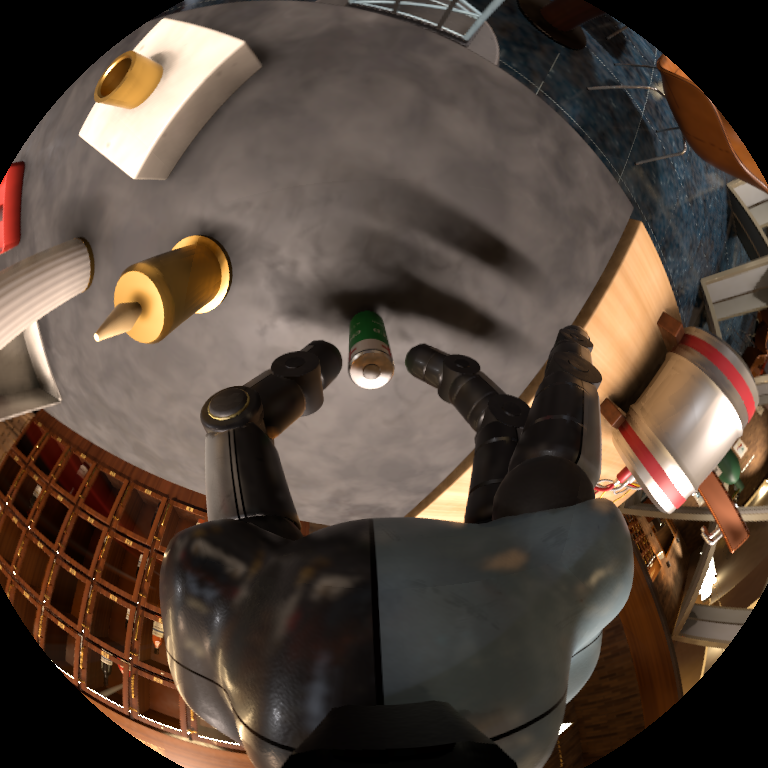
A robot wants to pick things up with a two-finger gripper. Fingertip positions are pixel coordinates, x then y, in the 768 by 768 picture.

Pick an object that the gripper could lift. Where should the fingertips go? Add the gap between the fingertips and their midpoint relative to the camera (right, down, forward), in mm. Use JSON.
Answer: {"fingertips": [[130, 256], [153, 357]], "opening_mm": 59, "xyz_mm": [-128, -39, 90]}

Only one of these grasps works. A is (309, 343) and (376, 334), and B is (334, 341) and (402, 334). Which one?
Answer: B

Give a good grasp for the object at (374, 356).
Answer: [[332, 350], [405, 342]]

